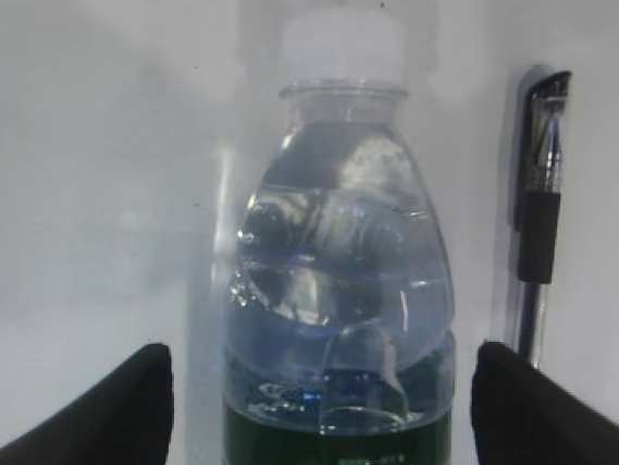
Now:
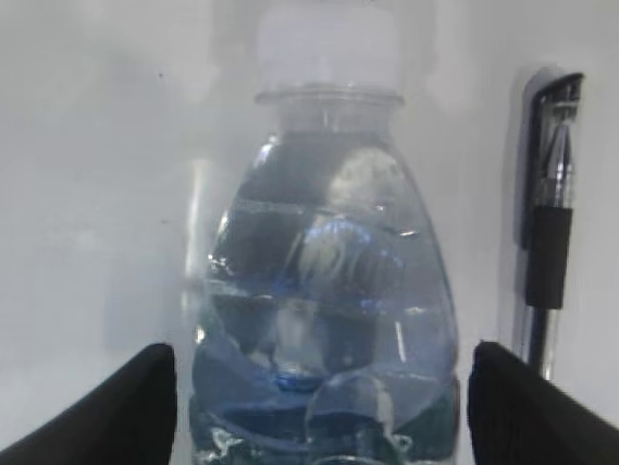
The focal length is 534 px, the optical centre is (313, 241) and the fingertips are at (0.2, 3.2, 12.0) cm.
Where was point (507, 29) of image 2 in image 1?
[502, 31]
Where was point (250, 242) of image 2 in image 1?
[274, 219]
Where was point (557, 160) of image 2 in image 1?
[547, 149]
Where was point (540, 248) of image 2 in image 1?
[531, 229]
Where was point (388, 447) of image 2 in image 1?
[392, 387]
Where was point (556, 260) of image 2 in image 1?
[546, 239]
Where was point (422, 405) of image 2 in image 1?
[422, 353]
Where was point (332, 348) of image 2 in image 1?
[345, 305]
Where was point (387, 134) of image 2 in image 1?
[393, 124]
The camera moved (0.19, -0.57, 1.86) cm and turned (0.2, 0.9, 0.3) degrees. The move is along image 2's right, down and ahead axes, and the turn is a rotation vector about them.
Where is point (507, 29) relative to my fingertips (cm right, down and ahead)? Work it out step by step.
Same point in image 1: (502, 31)
Lens distortion: small
Corrected for the turn = (502, 31) rotated by (-0.2, -0.9, -0.3) degrees = (491, 33)
Disparity in x = 491 − 507 = -16 px
Pixels from centre = 491 − 313 = 178 px
Depth = (focal length × move right − pixels from centre × move ahead) / disparity = (534 × 0.19 − 178 × 1.86) / (-16) = (101.46 − 331.08) / (-16) = -229.62 / (-16) = 14.4 cm
Right of the camera = (x − centre x) × depth / focal length = (507 − 313) × 14.4 / 534 = 5.2 cm
Down from the camera = (y − centre y) × depth / focal length = (29 − 241) × 14.4 / 534 = -5.7 cm
Offset = (right, down, depth) − fingertips = (5.2, -5.7, 14.4) − (0.2, 3.2, 12.0) = (5.0, -8.9, 2.4) cm
Between the fingers? no
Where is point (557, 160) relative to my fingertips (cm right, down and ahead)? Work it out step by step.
Same point in image 1: (547, 149)
Lens distortion: small
Corrected for the turn = (547, 149) rotated by (-0.2, -0.9, -0.3) degrees = (536, 150)
Disparity in x = 536 − 557 = -21 px
Pixels from centre = 536 − 313 = 223 px
Depth = (focal length × move right − pixels from centre × move ahead) / disparity = (534 × 0.19 − 223 × 1.86) / (-21) = (101.46 − 414.78) / (-21) = -313.32 / (-21) = 14.9 cm
Right of the camera = (x − centre x) × depth / focal length = (557 − 313) × 14.9 / 534 = 6.8 cm
Down from the camera = (y − centre y) × depth / focal length = (160 − 241) × 14.9 / 534 = -2.3 cm
Offset = (right, down, depth) − fingertips = (6.8, -2.3, 14.9) − (0.2, 3.2, 12.0) = (6.6, -5.5, 2.9) cm
Between the fingers? no
